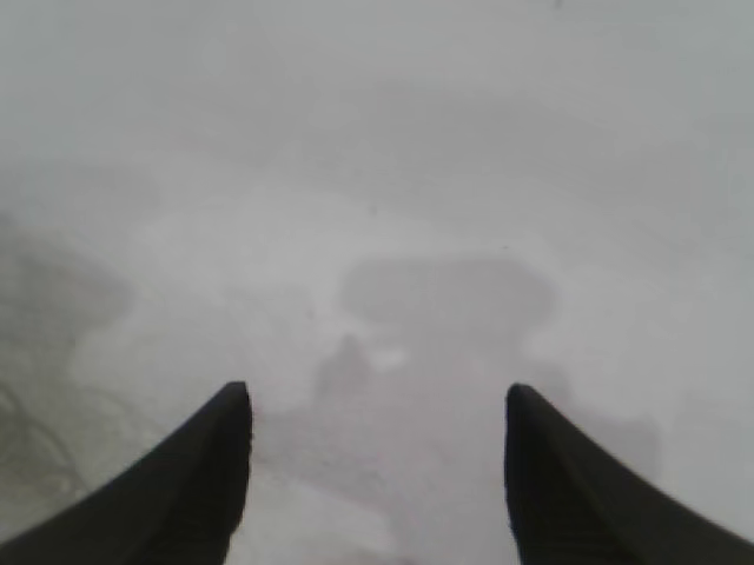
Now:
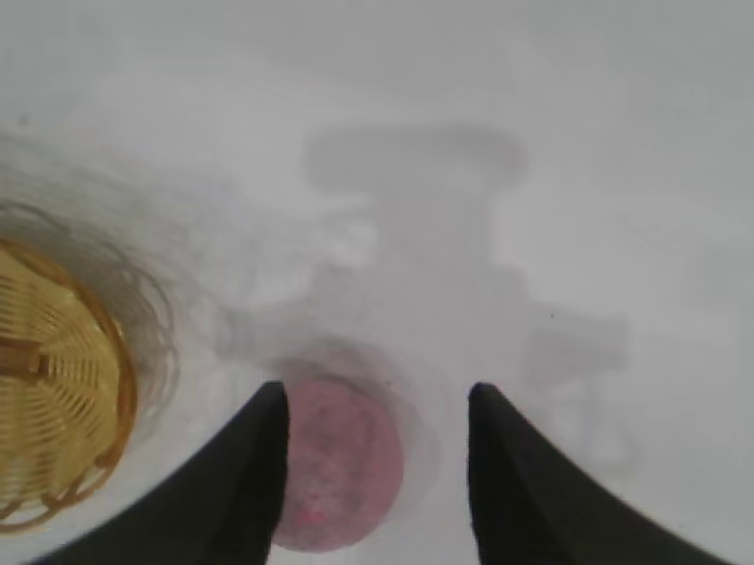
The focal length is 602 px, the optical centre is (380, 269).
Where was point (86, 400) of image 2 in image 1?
out of view
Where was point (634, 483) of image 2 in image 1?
out of view
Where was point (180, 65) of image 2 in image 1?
[216, 288]
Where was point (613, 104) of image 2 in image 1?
[630, 303]
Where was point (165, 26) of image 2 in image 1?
[203, 255]
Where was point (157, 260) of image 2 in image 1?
hidden
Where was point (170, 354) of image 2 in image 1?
out of view
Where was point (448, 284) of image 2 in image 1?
[484, 492]
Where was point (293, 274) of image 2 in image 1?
[325, 487]
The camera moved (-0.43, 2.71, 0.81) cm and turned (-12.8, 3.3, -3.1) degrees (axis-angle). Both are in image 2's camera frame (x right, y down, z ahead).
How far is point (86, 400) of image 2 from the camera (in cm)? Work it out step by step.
In image 1: out of view, so can't triangulate
Estimated depth ≈ 23.5 cm
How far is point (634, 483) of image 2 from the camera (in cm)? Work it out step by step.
In image 1: out of view, so can't triangulate
Estimated depth ≈ 24.4 cm
